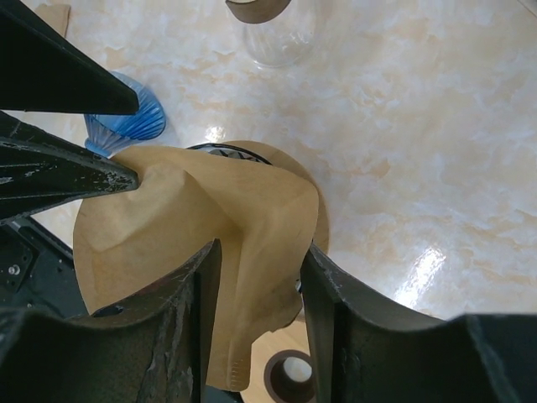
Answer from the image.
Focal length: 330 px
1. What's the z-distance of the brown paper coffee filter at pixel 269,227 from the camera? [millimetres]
111mm
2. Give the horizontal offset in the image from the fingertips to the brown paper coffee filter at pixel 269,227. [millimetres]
right: 4mm
